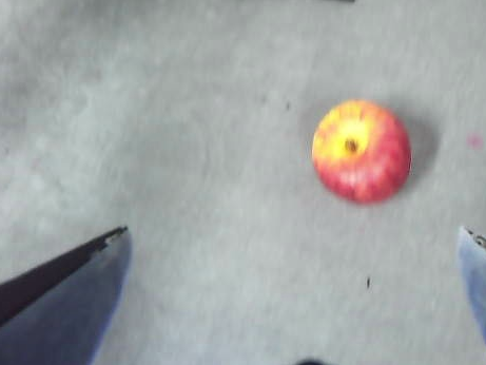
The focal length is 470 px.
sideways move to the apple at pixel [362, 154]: Right: 3.9 centimetres.
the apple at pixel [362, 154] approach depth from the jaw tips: 18.6 centimetres.
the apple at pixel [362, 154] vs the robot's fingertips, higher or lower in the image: Higher.
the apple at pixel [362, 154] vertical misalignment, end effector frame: Down: 4.9 centimetres.
